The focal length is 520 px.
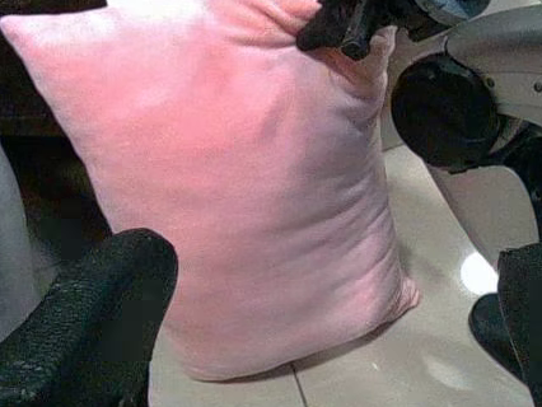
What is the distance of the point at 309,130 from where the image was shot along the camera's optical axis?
1.249 feet

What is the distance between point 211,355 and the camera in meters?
0.521

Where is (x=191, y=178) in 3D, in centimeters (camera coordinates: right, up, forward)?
(-5.7, 1.8, 38.1)

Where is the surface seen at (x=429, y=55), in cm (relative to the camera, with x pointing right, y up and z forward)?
(11.2, 10.5, 36.6)

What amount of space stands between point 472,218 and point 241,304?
0.212 metres

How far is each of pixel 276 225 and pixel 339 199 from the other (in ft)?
0.187

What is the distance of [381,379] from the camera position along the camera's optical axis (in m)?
0.569

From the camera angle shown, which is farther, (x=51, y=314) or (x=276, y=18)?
(x=276, y=18)

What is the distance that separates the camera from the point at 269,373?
1.903ft

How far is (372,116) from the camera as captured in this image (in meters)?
0.398

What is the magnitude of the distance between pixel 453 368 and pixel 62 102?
477 millimetres

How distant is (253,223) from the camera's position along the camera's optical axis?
40.7 centimetres

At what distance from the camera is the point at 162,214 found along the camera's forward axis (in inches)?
15.67

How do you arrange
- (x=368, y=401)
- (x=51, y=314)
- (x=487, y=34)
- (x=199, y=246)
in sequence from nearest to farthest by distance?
(x=51, y=314), (x=487, y=34), (x=199, y=246), (x=368, y=401)

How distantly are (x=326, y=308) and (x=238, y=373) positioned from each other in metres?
0.126

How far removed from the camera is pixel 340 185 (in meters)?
0.419

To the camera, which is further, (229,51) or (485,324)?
(485,324)

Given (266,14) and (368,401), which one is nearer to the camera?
(266,14)

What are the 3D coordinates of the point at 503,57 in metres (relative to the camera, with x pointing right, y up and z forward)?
(0.141, 0.088, 0.311)

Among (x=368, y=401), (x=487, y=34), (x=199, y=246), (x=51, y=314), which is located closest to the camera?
(x=51, y=314)

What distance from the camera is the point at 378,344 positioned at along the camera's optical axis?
1.949ft

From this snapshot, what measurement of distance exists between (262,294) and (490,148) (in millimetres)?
221

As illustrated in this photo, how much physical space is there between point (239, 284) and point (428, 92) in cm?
21.4
